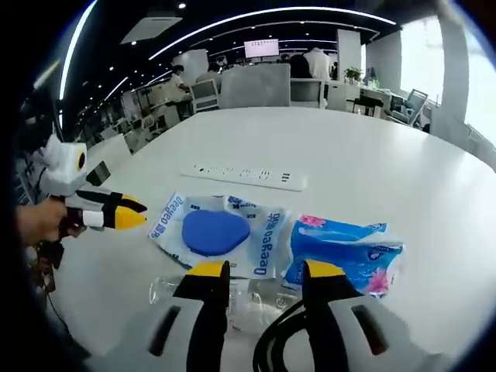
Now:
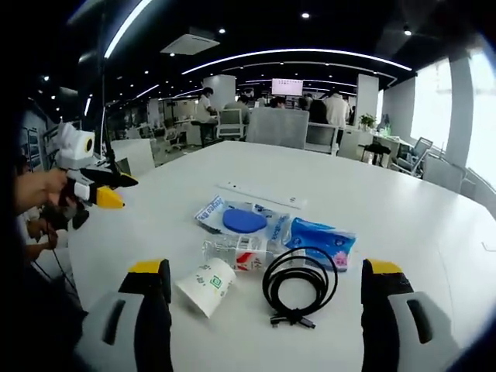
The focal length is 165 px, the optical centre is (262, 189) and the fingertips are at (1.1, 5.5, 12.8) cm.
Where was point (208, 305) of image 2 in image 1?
out of view
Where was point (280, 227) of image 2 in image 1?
[272, 240]
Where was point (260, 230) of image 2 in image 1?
[240, 245]
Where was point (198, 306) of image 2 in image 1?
out of view
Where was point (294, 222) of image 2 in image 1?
[297, 233]
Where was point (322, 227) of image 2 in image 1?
[345, 235]
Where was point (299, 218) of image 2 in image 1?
[304, 224]
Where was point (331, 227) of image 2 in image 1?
[360, 231]
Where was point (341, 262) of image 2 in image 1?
[379, 286]
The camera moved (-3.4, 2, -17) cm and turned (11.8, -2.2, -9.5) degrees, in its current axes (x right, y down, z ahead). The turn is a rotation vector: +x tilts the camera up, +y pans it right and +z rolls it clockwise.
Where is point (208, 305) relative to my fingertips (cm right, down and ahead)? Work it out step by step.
Match in image 1: out of view, so can't triangulate
Estimated depth ~ 16.9 cm
Right of the camera ~ -7.3 cm
Down from the camera ~ 15.4 cm
From the fingertips = (right, down, depth) - fingertips = (-7.3, 15.4, 16.9) - (1.1, 5.5, 12.8) = (-8.4, 9.9, 4.1) cm
Between the fingers? no
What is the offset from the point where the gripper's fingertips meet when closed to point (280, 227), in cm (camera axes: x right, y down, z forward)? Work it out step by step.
Match in image 1: (272, 240)
Lens distortion: small
With the camera's turn undone = (272, 240) rotated by (-11.8, 2.2, 9.5) degrees = (267, 282)
Shift in y = 282 - 227 = 55 px
Pixels from centre = 282 - 189 = 93 px
Depth = (focal length * move down - pixels from centre * move ahead) / shift = (165 * 2 - 93 * (-17)) / 55 = (330 - (-1581)) / 55 = 1911 / 55 = 34.7 cm
Right of the camera ~ 3.9 cm
Down from the camera ~ 8.2 cm
From the fingertips = (right, down, depth) - fingertips = (3.9, 8.2, 34.7) - (1.1, 5.5, 12.8) = (2.8, 2.7, 21.9) cm
Between the fingers? no
